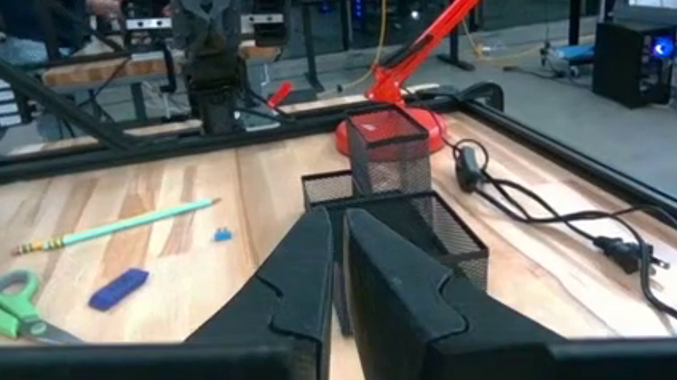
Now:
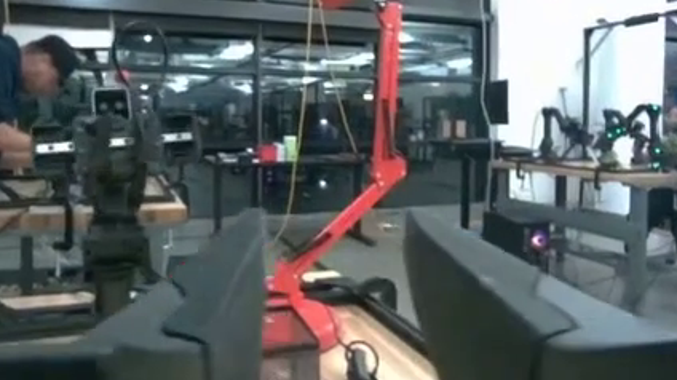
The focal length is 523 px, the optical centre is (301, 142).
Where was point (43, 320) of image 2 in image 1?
[161, 142]
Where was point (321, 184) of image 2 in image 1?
[413, 14]
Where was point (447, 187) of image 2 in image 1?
[554, 3]
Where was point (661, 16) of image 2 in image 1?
out of view
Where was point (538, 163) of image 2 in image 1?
out of view
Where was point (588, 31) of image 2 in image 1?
out of view
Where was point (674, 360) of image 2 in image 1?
on the gripper
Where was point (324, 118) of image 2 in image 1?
out of view
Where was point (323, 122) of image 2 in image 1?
out of view
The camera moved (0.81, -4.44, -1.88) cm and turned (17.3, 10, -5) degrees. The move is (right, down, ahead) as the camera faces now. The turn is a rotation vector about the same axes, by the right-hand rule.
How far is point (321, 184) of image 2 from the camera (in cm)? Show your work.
Same point in image 1: (413, 14)
Lens distortion: small
With the camera's turn undone = (413, 14) rotated by (-17.3, -10, 5) degrees = (321, 181)
Shift in y = 181 - 184 = -3 px, too small to triangulate
Estimated depth ~ 500.8 cm
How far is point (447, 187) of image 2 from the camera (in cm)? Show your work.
Same point in image 1: (554, 3)
Lens distortion: small
With the camera's turn undone = (554, 3) rotated by (-17.3, -10, 5) degrees = (447, 184)
Shift in y = 184 - 187 = -3 px, too small to triangulate
Estimated depth ~ 513.5 cm
